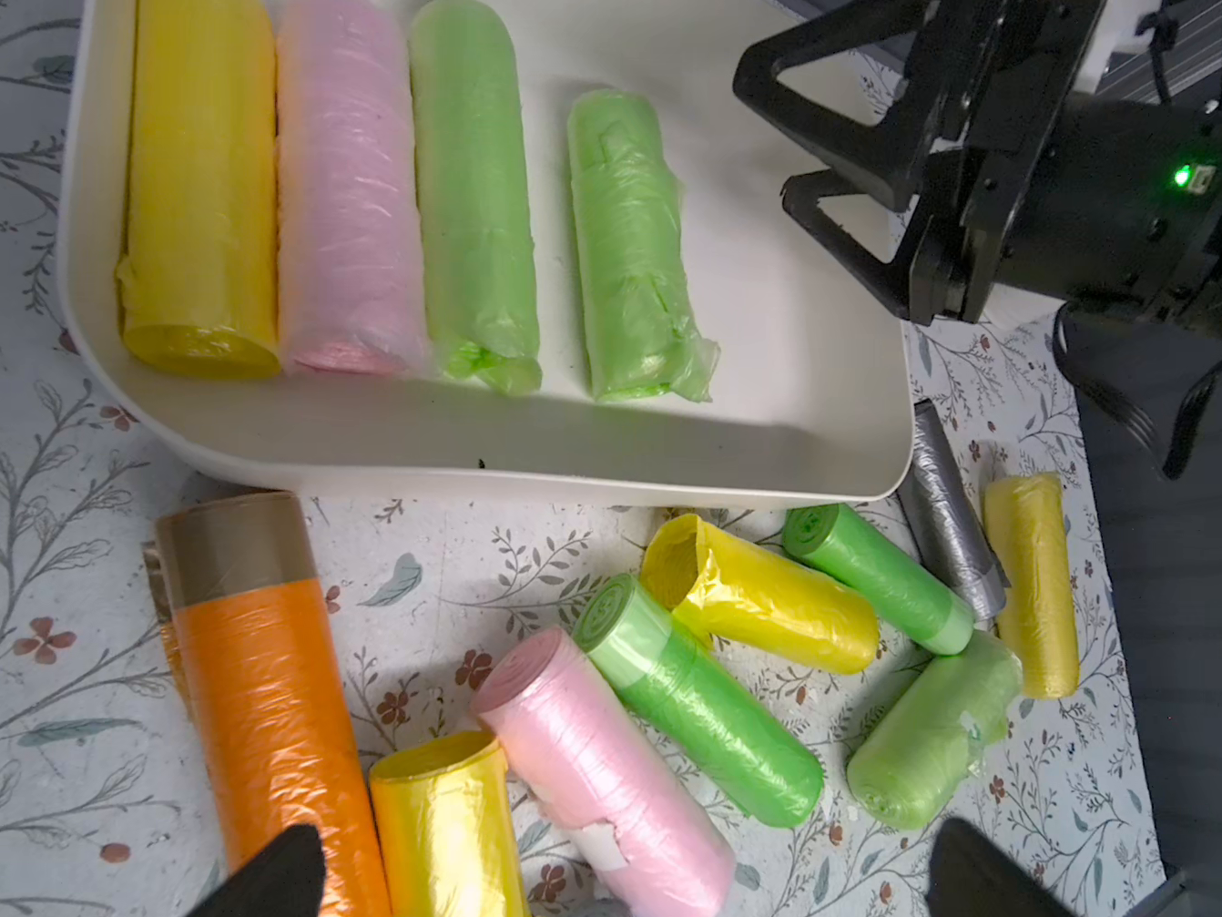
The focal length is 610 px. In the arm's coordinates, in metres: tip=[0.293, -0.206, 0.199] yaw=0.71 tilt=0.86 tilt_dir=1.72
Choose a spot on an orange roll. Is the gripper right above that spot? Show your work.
Orange roll: pixel (268, 718)
Where the gripper would land: (381, 734)
Gap right in the image ≈ -0.043 m
Gap up in the image ≈ 0.011 m
Image right, in the arm's axes = (cos(yaw), sin(yaw)) = (cos(0.71), sin(0.71)) = (0.758, 0.652)
Image up, in the arm's axes = (-sin(yaw), cos(yaw)) = (-0.652, 0.758)
Move = gap right × image right + gap up × image up = -0.043 × (0.758, 0.652) + 0.011 × (-0.652, 0.758) = (-0.040, -0.020) m
Goal = tip + move = (0.293, -0.206) + (-0.040, -0.020) = (0.253, -0.226) m
Distance to move = √((-0.040)² + (-0.020)²) = 0.045 m
Lined up (within 0.02 m)? 0.045 ≥ 0.02, so no
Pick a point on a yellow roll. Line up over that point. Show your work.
Yellow roll: pixel (201, 169)
Where the gripper would land: (381, 734)
Gap right in the image ≈ -0.081 m
Gap up in the image ≈ 0.174 m
Image right, in the arm's axes = (cos(yaw), sin(yaw)) = (cos(0.71), sin(0.71)) = (0.758, 0.652)
Image up, in the arm's axes = (-sin(yaw), cos(yaw)) = (-0.652, 0.758)
Move = gap right × image right + gap up × image up = -0.081 × (0.758, 0.652) + 0.174 × (-0.652, 0.758) = (-0.175, 0.079) m
Goal = tip + move = (0.293, -0.206) + (-0.175, 0.079) = (0.118, -0.127) m
Distance to move = √((-0.175)² + 0.079²) = 0.192 m
Lined up already (within 0.02 m)? 0.192 ≥ 0.02, so no
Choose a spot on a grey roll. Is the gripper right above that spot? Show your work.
Grey roll: pixel (943, 519)
Where the gripper would land: (381, 734)
Gap right in the image ≈ 0.350 m
Gap up in the image ≈ 0.114 m
Image right, in the arm's axes = (cos(yaw), sin(yaw)) = (cos(0.71), sin(0.71)) = (0.758, 0.652)
Image up, in the arm's axes = (-sin(yaw), cos(yaw)) = (-0.652, 0.758)
Move = gap right × image right + gap up × image up = 0.350 × (0.758, 0.652) + 0.114 × (-0.652, 0.758) = (0.191, 0.315) m
Goal = tip + move = (0.293, -0.206) + (0.191, 0.315) = (0.484, 0.109) m
Distance to move = √(0.191² + 0.315²) = 0.368 m
Lined up (within 0.02 m)? 0.368 ≥ 0.02, so no
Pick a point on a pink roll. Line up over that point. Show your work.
Pink roll: pixel (349, 178)
Where the gripper would land: (381, 734)
Gap right in the image ≈ -0.037 m
Gap up in the image ≈ 0.185 m
Image right, in the arm's axes = (cos(yaw), sin(yaw)) = (cos(0.71), sin(0.71)) = (0.758, 0.652)
Image up, in the arm's axes = (-sin(yaw), cos(yaw)) = (-0.652, 0.758)
Move = gap right × image right + gap up × image up = -0.037 × (0.758, 0.652) + 0.185 × (-0.652, 0.758) = (-0.149, 0.116) m
Goal = tip + move = (0.293, -0.206) + (-0.149, 0.116) = (0.144, -0.090) m
Distance to move = √((-0.149)² + 0.116²) = 0.189 m
Lined up already (within 0.02 m)? 0.189 ≥ 0.02, so no
